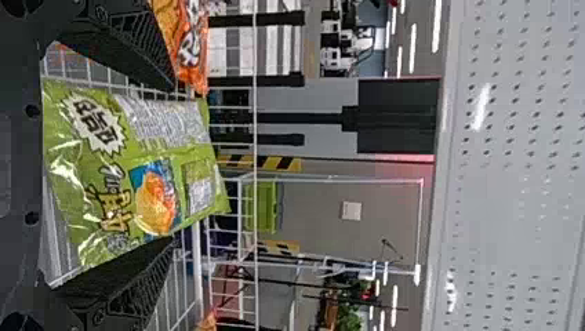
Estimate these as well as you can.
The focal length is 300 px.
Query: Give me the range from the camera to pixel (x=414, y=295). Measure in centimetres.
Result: It's about 621 cm away.
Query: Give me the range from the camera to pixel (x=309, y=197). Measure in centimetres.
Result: It's about 211 cm away.
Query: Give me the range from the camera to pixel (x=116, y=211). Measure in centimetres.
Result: It's about 23 cm away.
